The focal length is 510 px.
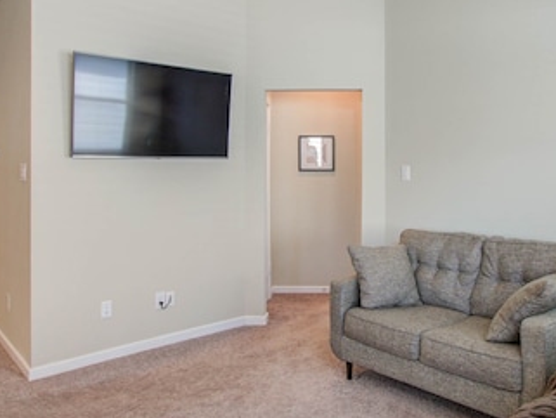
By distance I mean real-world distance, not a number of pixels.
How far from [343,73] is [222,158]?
1216 millimetres

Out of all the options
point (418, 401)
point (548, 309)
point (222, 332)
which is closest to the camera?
point (548, 309)

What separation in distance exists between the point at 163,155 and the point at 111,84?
0.60 m

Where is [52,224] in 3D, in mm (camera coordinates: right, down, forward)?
(-1426, 89, 3452)

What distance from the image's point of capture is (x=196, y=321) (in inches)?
163

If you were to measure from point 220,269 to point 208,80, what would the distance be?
1.51m

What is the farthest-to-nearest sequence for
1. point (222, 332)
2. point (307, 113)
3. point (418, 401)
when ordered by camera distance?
point (307, 113), point (222, 332), point (418, 401)

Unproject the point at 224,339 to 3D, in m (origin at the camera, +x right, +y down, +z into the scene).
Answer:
(-0.39, 0.99, 4.07)

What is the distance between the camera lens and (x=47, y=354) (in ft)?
11.4

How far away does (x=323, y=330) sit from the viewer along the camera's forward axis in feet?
13.9

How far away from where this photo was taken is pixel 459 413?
274 centimetres

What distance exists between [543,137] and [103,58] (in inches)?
114

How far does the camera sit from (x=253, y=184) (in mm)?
4348

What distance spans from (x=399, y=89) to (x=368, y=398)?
2296 millimetres

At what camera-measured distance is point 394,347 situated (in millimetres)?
2859

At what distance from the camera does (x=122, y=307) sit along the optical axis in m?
3.78

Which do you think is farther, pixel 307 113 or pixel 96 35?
pixel 307 113

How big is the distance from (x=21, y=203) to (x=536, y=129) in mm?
3399

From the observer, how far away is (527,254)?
2920 mm

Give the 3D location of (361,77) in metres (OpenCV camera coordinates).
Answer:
(0.70, -1.09, 4.13)

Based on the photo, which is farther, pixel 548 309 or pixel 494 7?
pixel 494 7

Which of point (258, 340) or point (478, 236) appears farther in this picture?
point (258, 340)

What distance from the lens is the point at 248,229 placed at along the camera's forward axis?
172 inches
